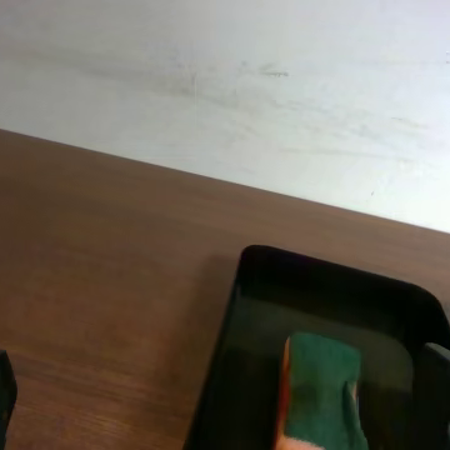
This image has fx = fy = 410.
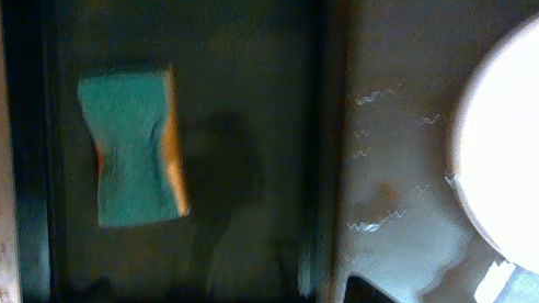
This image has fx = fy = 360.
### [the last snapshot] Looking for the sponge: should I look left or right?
left

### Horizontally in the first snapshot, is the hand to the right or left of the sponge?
left

